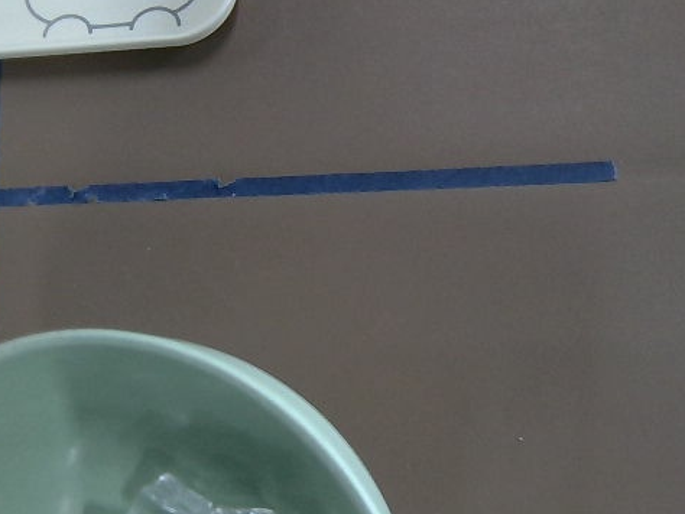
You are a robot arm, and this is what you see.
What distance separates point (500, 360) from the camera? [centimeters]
31.5 centimeters
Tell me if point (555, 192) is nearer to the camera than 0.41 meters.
yes
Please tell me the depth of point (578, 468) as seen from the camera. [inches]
12.0 inches
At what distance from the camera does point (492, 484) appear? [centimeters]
30.9 centimeters
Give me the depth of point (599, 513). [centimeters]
30.1 centimeters
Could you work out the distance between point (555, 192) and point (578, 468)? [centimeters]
12.9 centimeters
